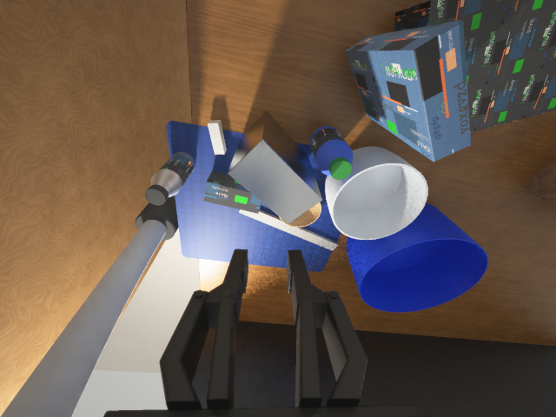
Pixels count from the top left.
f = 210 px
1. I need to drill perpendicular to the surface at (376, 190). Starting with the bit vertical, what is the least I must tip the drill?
0 degrees.
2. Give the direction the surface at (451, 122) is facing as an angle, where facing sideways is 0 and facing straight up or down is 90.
90 degrees.
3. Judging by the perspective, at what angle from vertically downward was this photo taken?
36 degrees.
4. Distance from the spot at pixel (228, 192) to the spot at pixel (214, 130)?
0.11 m.
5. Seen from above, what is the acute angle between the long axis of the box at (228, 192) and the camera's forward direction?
72 degrees.
